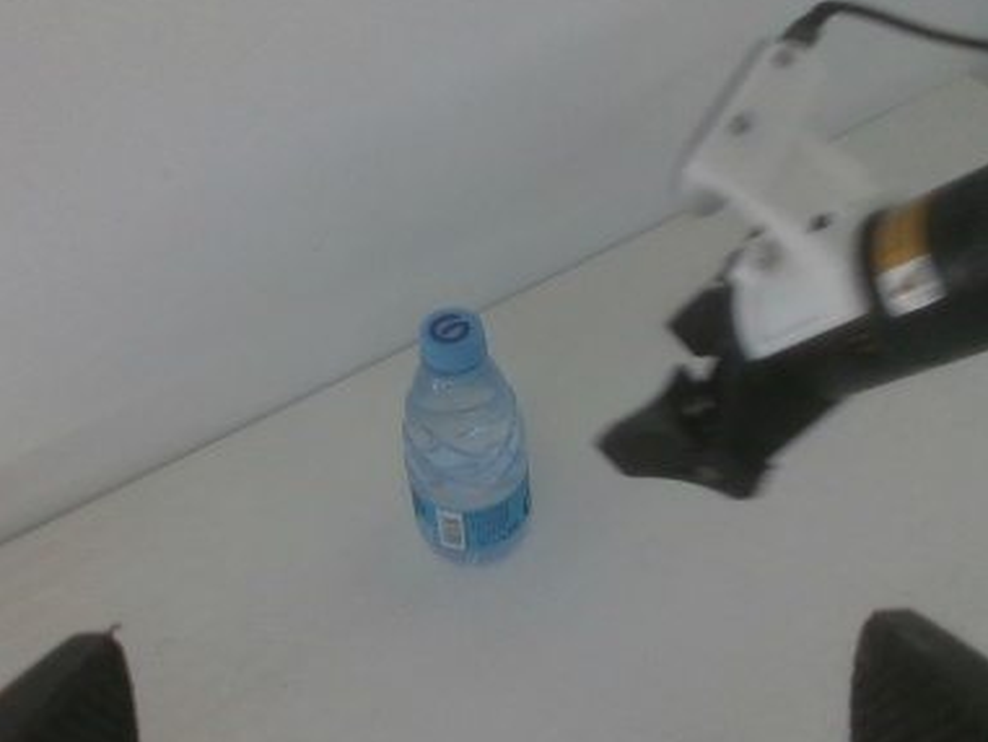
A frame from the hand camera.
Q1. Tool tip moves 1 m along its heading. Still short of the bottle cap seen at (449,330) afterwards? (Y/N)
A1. N

